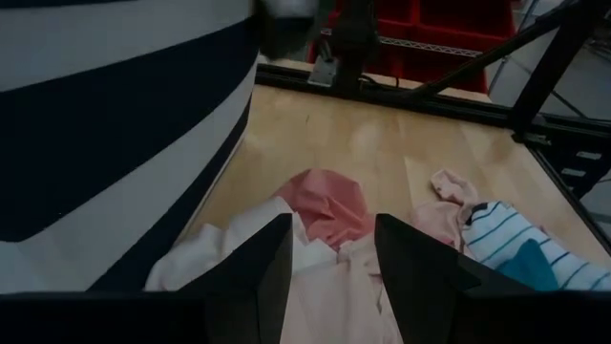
Prompt: Next target the white cloth seen at (200, 252): what gripper-frame move gets the fingertips there?
Response: left 4.3 inches / down 4.3 inches / forward 5.7 inches

Prompt: whats the distance to the pale pink garment seen at (321, 195) from the gripper fingers
Response: 10.1 inches

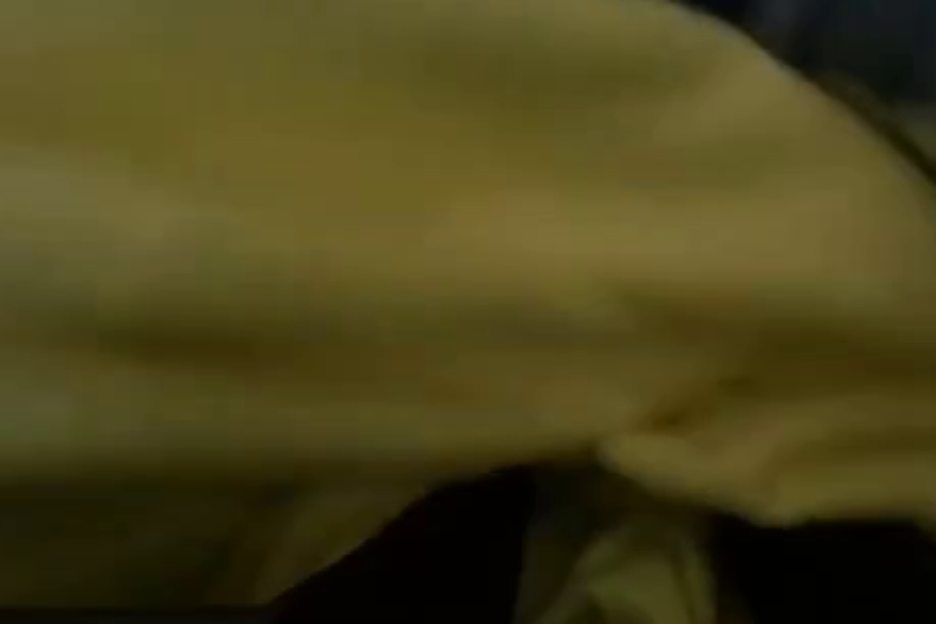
Prompt: Next target the yellow garment seen at (357, 241): what gripper-frame move gets the fingertips there?
Response: left 1.3 inches / up 1.6 inches / back 0.8 inches

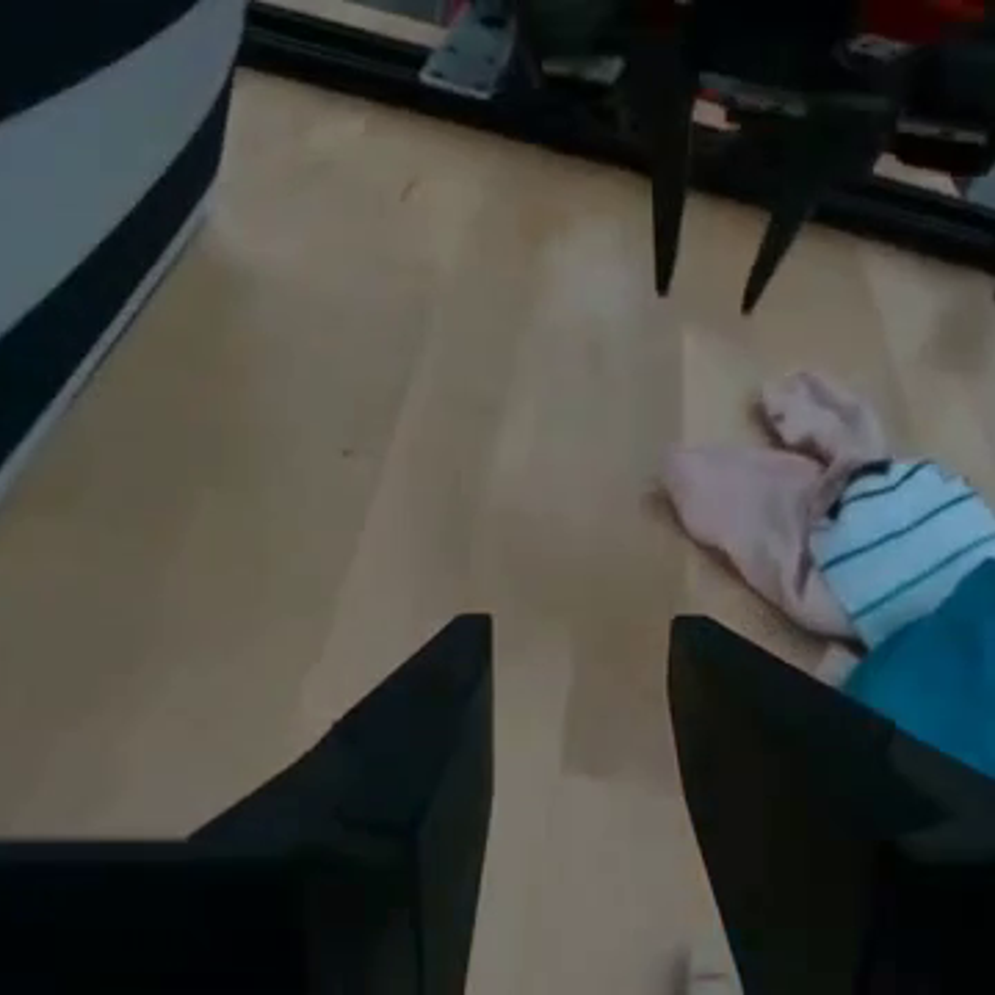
Prompt: Next target the cloth seen at (949, 681): what gripper-frame move gets the fingertips there?
Response: right 5.4 inches / down 4.0 inches / forward 6.4 inches

